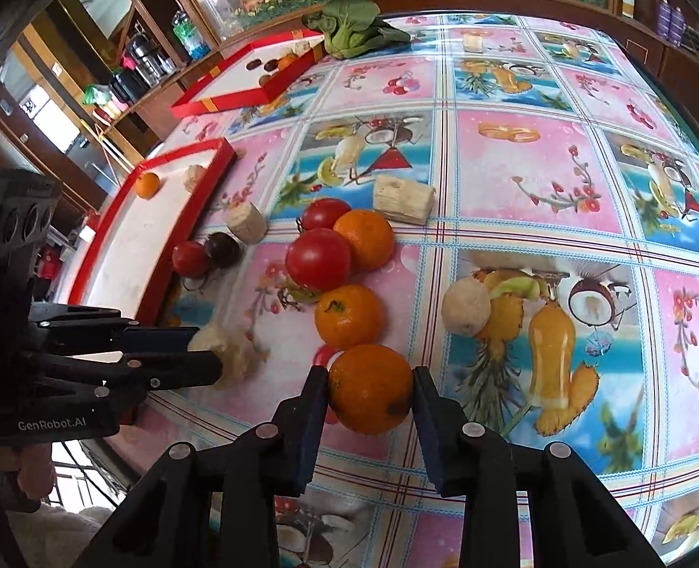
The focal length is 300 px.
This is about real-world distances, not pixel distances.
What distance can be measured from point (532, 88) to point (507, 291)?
24.9 centimetres

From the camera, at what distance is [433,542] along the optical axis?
9.9 centimetres

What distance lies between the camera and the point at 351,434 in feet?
0.465

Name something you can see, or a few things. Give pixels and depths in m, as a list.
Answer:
- small tomato [190, 259]: 0.210 m
- dark plum [223, 250]: 0.205 m
- red-rimmed tray [166, 255]: 0.221 m
- cane stub [247, 224]: 0.204 m

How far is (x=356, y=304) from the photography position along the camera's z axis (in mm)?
142

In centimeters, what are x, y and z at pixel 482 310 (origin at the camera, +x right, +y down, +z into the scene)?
(6.5, 1.3, 13.5)

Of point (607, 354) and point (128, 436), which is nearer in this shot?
point (607, 354)

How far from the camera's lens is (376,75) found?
0.299 m

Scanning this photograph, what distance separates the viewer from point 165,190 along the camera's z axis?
31.4cm

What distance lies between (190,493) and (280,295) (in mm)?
149

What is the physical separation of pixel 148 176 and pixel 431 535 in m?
0.443

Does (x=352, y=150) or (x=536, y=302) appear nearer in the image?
(x=536, y=302)

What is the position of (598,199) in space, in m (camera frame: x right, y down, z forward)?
(0.179, -0.065, 0.153)

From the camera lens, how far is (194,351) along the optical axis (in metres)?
0.136

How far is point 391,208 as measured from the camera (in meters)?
0.174

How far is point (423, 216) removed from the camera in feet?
0.557

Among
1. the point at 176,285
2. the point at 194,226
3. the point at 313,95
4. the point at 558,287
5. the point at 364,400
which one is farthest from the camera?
the point at 313,95

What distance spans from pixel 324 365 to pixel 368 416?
6.7 cm
